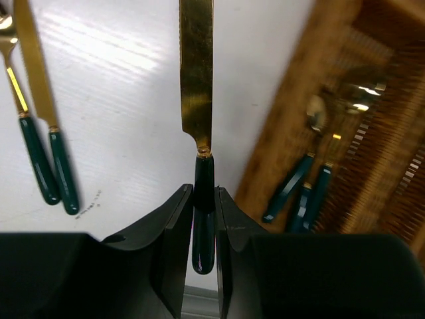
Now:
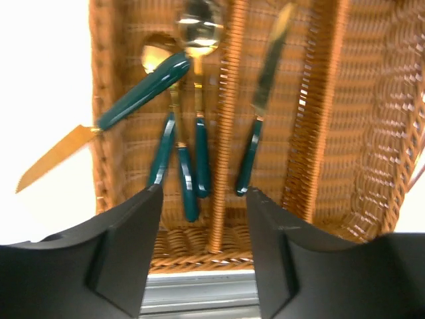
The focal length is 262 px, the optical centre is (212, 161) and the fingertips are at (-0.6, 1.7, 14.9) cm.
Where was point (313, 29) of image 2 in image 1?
out of view
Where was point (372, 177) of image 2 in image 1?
out of view
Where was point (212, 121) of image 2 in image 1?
[335, 172]
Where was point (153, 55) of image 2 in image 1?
[317, 105]
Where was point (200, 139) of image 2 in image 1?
[323, 184]
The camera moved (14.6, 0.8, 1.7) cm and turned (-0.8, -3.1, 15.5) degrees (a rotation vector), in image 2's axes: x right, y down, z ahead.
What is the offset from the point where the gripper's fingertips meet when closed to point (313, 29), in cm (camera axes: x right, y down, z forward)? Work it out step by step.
Same point in image 1: out of view, so can't triangulate
Depth: about 24.5 cm
Right of the camera: about 9.6 cm
Down from the camera: about -12.5 cm
From the fingertips = (right, down, depth) - fingertips = (9.6, -12.5, 24.5) - (-0.6, 1.7, 14.9) = (10.2, -14.2, 9.6) cm
Would closing now pinch that exact spot? no
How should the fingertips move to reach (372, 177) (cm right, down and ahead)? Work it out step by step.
Same point in image 1: out of view, so can't triangulate
Depth: about 29.2 cm
Right of the camera: about 18.0 cm
Down from the camera: about 1.8 cm
From the fingertips = (right, down, depth) - fingertips = (18.0, 1.8, 29.2) - (-0.6, 1.7, 14.9) = (18.6, 0.1, 14.3) cm
Would closing now pinch that exact spot? no
